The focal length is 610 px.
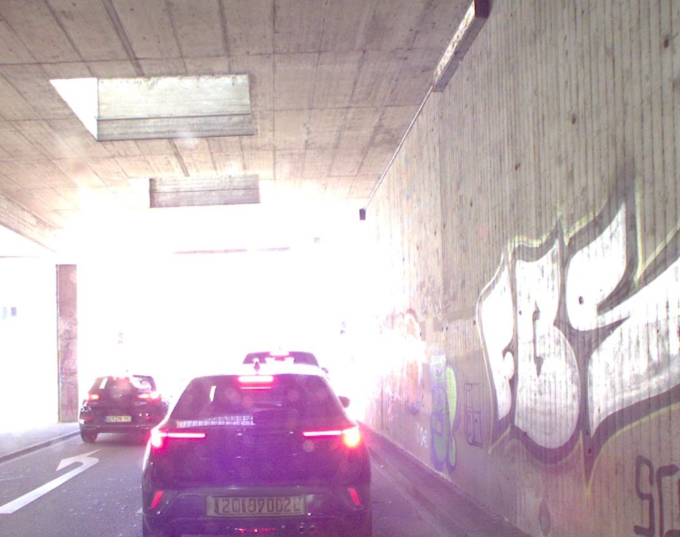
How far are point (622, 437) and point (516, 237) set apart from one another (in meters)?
2.13

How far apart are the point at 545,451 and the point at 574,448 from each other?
439 mm

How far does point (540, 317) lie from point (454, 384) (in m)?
2.39

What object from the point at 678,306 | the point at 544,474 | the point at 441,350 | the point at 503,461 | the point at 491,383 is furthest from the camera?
the point at 441,350

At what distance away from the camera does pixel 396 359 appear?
1050 cm

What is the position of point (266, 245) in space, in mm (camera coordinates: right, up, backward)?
(-2148, 548, -17547)

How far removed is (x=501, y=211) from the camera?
5734mm

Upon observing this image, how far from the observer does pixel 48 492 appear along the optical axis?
22.0 ft

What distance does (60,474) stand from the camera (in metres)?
7.82

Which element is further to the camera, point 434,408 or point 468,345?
point 434,408

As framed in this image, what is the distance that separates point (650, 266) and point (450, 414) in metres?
4.06

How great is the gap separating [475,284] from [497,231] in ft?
2.48

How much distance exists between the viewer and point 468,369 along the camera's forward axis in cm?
664

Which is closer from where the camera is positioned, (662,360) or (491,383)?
(662,360)

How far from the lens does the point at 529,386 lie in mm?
5081

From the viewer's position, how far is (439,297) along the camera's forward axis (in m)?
7.73

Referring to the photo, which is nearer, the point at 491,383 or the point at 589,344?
the point at 589,344

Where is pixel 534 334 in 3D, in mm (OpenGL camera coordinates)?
(1515, -546, -4975)

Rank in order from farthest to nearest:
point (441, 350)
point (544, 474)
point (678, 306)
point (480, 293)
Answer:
point (441, 350), point (480, 293), point (544, 474), point (678, 306)

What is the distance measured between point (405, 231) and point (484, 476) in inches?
181

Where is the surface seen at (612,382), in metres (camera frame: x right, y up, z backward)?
(1.65, -0.71, -3.84)

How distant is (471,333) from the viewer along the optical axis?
6.49 metres

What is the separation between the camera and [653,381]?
3.46 meters
